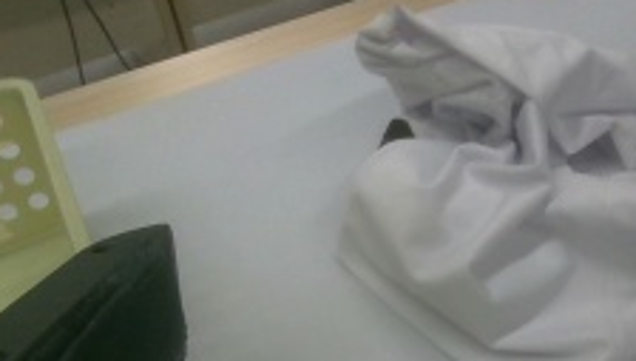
<question>Can you estimate how far the spot at pixel <191, 89> is from the garment located at <535, 211>?
A: 27.8 centimeters B: 6.3 centimeters C: 13.3 centimeters D: 58.4 centimeters</question>
<answer>A</answer>
<question>Tell me the distance between the camera and the garment located at <535, 211>.
A: 2.3 centimeters B: 11.1 centimeters C: 24.3 centimeters D: 5.1 centimeters</question>
<answer>C</answer>
<question>Report the point-to-point distance between the spot at pixel <603, 356> and the spot at pixel <447, 95>.
A: 27.8 centimeters B: 57.4 centimeters C: 13.5 centimeters D: 6.5 centimeters</question>
<answer>C</answer>
<question>Okay, the spot at pixel <481, 83> versus the spot at pixel <191, 89>: which one's closer to the camera?
A: the spot at pixel <481, 83> B: the spot at pixel <191, 89></question>
<answer>A</answer>
<question>What is the Euclidean distance between the spot at pixel <577, 251> and the spot at pixel <481, 83>?
A: 16.3 centimeters B: 8.6 centimeters C: 4.5 centimeters D: 31.1 centimeters</question>
<answer>B</answer>
<question>If I'm looking through this camera, how far away is the spot at pixel <194, 285>?
A: 44.7 centimeters B: 66.8 centimeters C: 30.0 centimeters</question>
<answer>C</answer>
<question>Is the spot at pixel <447, 95> nearer to the point the photo was taken from than the spot at pixel <603, 356>?
A: No B: Yes</question>
<answer>A</answer>
